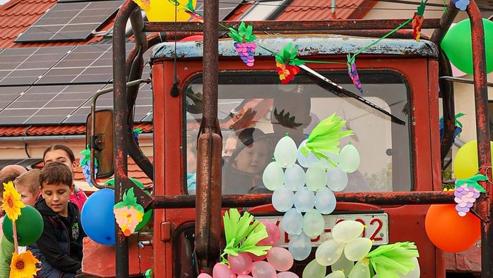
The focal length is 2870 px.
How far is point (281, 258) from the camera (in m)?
12.486
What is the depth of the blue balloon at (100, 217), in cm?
1417.4
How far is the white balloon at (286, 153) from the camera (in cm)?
1272.8
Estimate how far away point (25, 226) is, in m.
17.992
